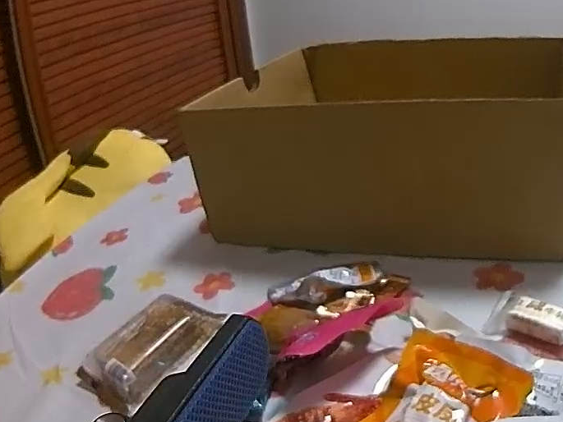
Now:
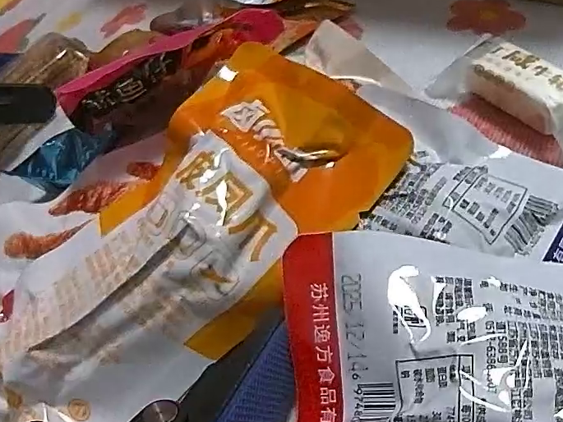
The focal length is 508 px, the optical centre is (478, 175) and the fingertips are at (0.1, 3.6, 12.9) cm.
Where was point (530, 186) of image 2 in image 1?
[562, 374]
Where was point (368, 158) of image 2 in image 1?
[510, 389]
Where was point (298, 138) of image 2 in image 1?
[473, 382]
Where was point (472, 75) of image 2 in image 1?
[510, 319]
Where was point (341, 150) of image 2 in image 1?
[495, 386]
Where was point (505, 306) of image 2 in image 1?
out of view
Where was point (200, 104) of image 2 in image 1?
[404, 368]
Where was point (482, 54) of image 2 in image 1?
[512, 306]
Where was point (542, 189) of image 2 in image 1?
out of view
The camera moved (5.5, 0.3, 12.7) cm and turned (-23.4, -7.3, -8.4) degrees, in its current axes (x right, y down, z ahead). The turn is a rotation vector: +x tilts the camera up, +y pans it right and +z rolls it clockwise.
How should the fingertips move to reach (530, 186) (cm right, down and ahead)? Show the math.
Match in image 1: (562, 374)
Lens distortion: noticeable, but triangulation still works here
With the camera's turn undone = (562, 374) rotated by (23.4, 7.3, 8.4) degrees = (608, 174)
Shift in x = 608 - 530 = 78 px
Pixels from centre = 608 - 478 = 130 px
Depth = (focal length * move right - pixels from centre * move ahead) / shift = (508 * 5.5 - 130 * 12.7) / 78 = (2794 - 1651) / 78 = 1143 / 78 = 14.7 cm
Right of the camera = (x - centre x) * depth / focal length = (530 - 478) * 14.7 / 508 = 1.5 cm
Down from the camera = (y - centre y) * depth / focal length = (186 - 175) * 14.7 / 508 = 0.3 cm
From the fingertips = (right, down, depth) - fingertips = (1.5, 0.3, 14.7) - (0.1, 3.6, 12.9) = (1.4, -3.3, 1.8) cm
Between the fingers? no
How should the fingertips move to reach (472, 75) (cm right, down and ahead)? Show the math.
Match in image 1: (510, 319)
Lens distortion: small
With the camera's turn undone = (510, 319) rotated by (23.4, 7.3, 8.4) degrees = (568, 116)
Shift in x = 568 - 472 = 96 px
Pixels from centre = 568 - 478 = 90 px
Depth = (focal length * move right - pixels from centre * move ahead) / shift = (508 * 5.5 - 90 * 12.7) / 96 = (2794 - 1143) / 96 = 1651 / 96 = 17.2 cm
Right of the camera = (x - centre x) * depth / focal length = (472 - 478) * 17.2 / 508 = -0.2 cm
Down from the camera = (y - centre y) * depth / focal length = (75 - 175) * 17.2 / 508 = -3.4 cm
From the fingertips = (right, down, depth) - fingertips = (-0.2, -3.4, 17.2) - (0.1, 3.6, 12.9) = (-0.3, -7.0, 4.3) cm
Between the fingers? no
